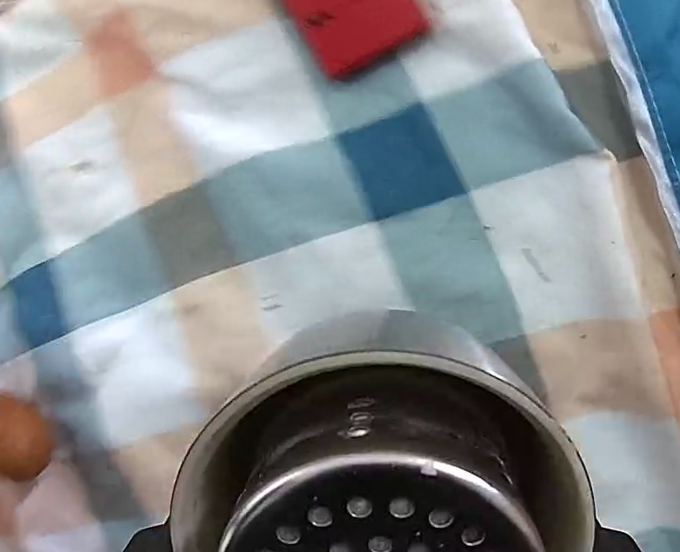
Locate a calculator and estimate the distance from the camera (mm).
Calculator not visible.
From the camera's viewpoint, is the surface at <364, 447> closer in than the surface at <6, 104>? Reply YES or NO.
YES.
Where in the image do you see the steel perforated strainer cup, and how far from the camera (in mm)?
<382, 530>, 67 mm
